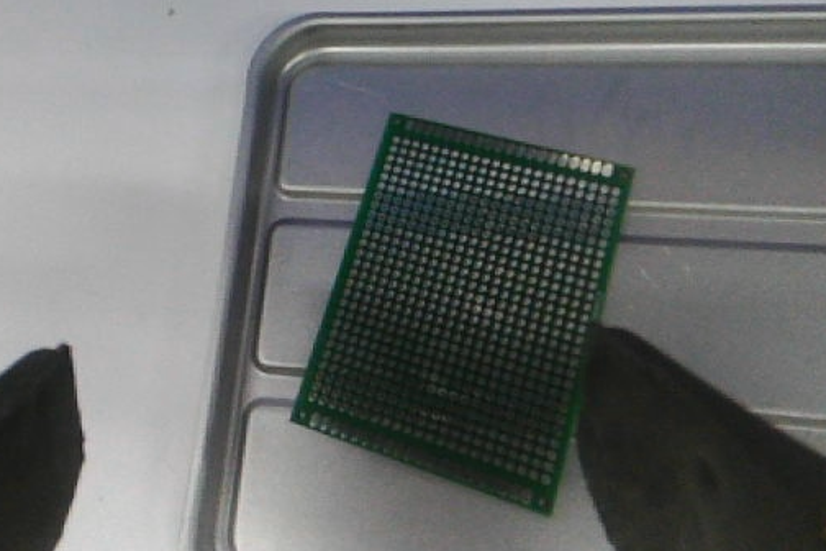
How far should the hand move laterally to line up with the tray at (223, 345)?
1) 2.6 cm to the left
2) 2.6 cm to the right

1) 2.6 cm to the left

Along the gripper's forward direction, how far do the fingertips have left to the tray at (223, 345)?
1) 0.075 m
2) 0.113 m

1) 0.075 m

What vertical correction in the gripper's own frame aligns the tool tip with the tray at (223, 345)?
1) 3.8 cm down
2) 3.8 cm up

1) 3.8 cm down

